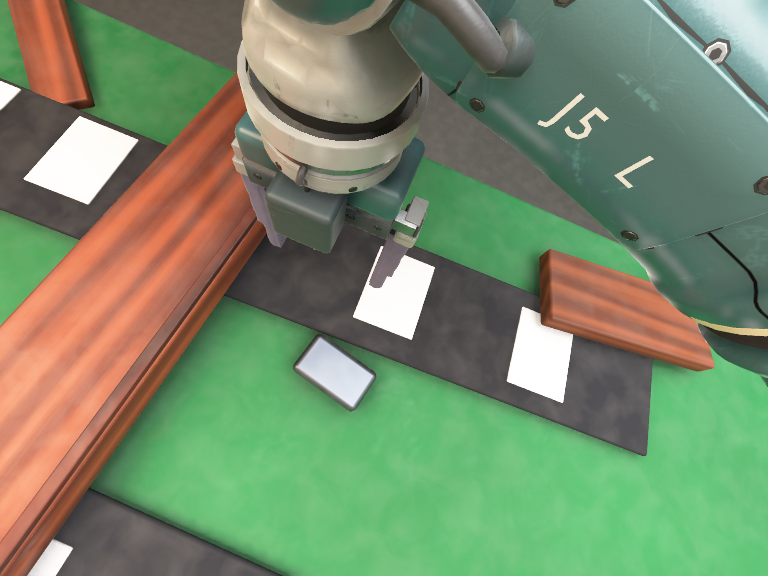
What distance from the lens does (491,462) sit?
1.533 feet

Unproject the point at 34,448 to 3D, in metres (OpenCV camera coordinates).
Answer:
(-0.342, 0.157, 0.331)

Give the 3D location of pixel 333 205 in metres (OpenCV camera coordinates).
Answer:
(-0.022, -0.036, 0.148)

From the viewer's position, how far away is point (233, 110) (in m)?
0.48

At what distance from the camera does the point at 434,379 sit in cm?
48.8

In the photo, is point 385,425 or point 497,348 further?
point 497,348

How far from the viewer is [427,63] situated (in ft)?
0.26

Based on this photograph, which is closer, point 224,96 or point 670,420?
point 224,96

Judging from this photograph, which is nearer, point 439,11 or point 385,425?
point 439,11

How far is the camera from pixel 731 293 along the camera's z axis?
0.08m

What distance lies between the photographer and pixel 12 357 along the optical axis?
35.0 cm

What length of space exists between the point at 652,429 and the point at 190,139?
2.625 feet

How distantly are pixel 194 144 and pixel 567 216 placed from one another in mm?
1541

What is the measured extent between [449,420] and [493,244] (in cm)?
29.3

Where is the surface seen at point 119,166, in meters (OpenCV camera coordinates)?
(-0.380, -0.174, 0.485)

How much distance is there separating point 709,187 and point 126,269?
1.611ft

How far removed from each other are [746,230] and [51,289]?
1.770 ft

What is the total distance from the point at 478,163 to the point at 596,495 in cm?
137.4

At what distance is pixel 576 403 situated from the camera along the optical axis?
0.50 meters

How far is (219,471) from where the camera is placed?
0.41 meters

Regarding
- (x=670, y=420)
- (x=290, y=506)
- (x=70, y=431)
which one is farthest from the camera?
(x=670, y=420)

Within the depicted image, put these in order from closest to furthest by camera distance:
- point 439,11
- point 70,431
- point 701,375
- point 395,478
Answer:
point 439,11 → point 70,431 → point 395,478 → point 701,375

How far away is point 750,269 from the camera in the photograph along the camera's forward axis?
0.255ft
